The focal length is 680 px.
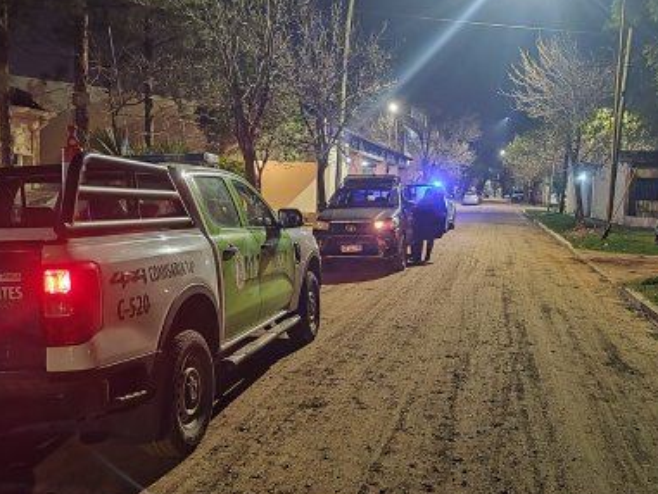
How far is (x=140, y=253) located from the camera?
4.19 meters

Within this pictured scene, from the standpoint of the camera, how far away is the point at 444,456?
4.59 m

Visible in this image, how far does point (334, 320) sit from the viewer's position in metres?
9.53

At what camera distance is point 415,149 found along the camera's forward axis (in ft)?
240

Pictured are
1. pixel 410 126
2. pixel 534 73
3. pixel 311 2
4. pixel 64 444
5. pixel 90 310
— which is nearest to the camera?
pixel 90 310

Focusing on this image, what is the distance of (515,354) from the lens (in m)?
7.39

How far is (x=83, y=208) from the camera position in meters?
5.88

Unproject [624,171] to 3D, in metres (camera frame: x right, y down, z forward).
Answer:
(15.56, -3.98, 34.78)

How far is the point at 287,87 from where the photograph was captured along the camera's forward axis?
852 inches

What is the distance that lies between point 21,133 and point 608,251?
65.8ft

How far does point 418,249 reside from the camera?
16674mm

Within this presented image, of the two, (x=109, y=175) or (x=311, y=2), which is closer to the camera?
(x=109, y=175)

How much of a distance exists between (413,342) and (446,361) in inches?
36.9

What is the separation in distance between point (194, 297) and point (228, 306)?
65cm

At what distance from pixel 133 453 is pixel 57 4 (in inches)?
741

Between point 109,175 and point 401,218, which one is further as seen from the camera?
point 401,218

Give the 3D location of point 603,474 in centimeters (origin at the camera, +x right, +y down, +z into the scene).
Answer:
(177, 147, 425)

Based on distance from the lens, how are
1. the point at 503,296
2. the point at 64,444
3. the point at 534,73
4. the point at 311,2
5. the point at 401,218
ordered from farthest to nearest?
the point at 534,73 > the point at 311,2 > the point at 401,218 > the point at 503,296 > the point at 64,444

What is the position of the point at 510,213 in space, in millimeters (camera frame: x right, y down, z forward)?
(13882, -2586, 51311)

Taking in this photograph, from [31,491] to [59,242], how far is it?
1.61 metres

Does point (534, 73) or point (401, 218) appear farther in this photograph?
point (534, 73)

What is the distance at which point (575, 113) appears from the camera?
3150 centimetres

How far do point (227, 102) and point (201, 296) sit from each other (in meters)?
16.4
